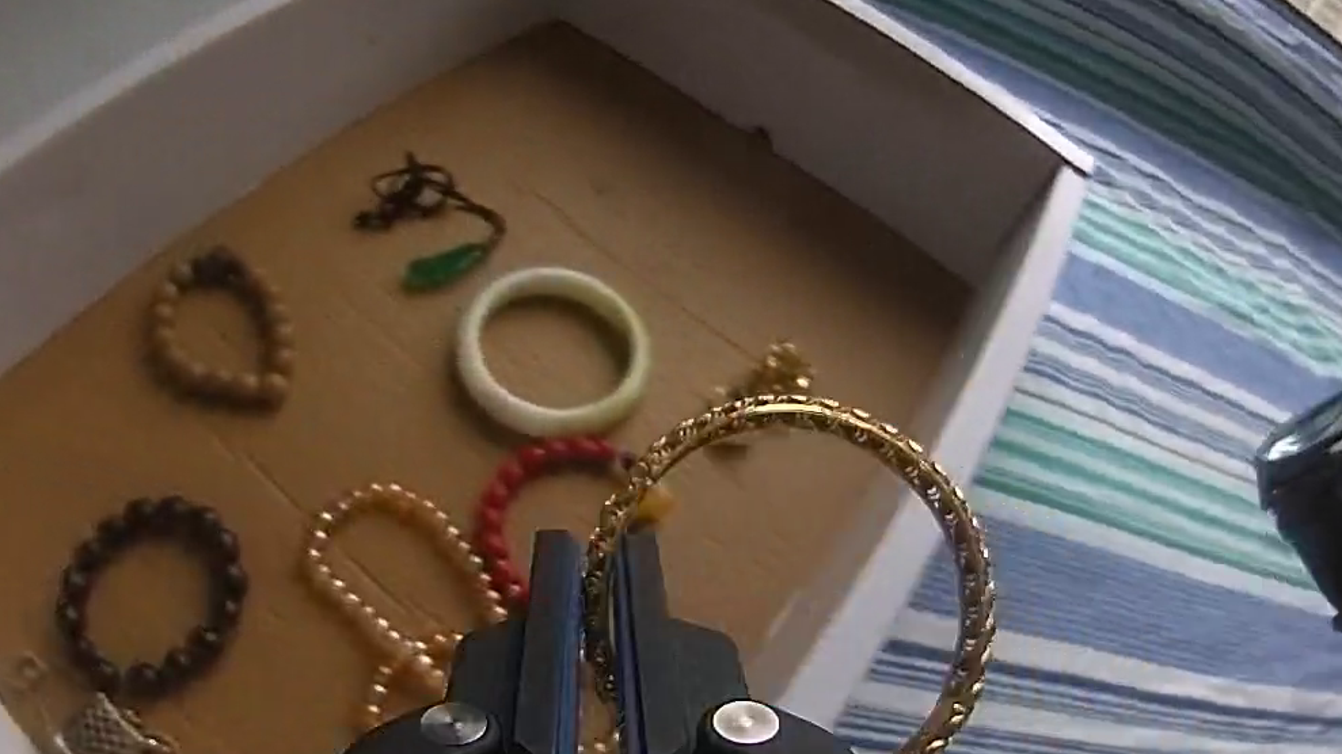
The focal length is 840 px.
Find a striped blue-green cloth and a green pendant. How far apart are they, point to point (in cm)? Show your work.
Striped blue-green cloth: pixel (1284, 239), depth ≈ 54.1 cm
Green pendant: pixel (425, 275), depth ≈ 35.0 cm
Gap in the image plane ≈ 68.2 cm
Depth gap = 54.1 − 35.0 = 19.1 cm
Total distance = √(gap in the image plane² + depth gap²) = √(68.2² + 19.1²) = 70.8 cm
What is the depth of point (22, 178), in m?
0.243
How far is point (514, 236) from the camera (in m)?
0.376
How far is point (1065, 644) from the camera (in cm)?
30.9
